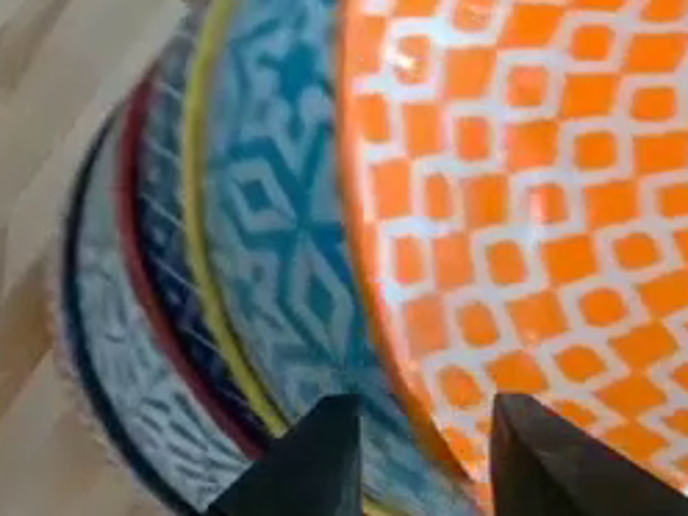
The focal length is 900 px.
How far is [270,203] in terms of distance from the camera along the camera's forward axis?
12.5 cm

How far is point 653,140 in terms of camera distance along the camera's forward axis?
19.4 cm

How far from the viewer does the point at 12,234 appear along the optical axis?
226 millimetres

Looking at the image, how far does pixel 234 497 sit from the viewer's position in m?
0.078

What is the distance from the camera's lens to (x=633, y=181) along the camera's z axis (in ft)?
0.632

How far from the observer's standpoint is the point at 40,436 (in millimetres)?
222

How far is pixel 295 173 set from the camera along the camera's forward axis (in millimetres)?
122

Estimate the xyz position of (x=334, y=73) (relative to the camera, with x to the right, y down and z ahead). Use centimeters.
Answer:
(-0.1, -2.4, 12.0)

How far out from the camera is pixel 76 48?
9.69 inches

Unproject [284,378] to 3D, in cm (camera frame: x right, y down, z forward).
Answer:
(-0.8, 1.7, 13.0)

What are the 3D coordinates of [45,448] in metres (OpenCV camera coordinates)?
(-0.073, 0.047, 0.222)

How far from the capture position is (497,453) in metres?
0.098
